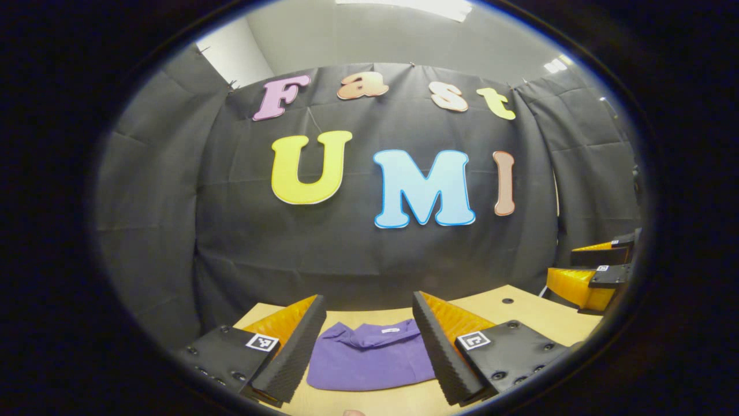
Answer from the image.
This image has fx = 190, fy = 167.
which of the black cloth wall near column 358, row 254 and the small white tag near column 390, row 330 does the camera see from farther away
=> the black cloth wall
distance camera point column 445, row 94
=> 67.5cm
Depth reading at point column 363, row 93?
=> 73.4cm
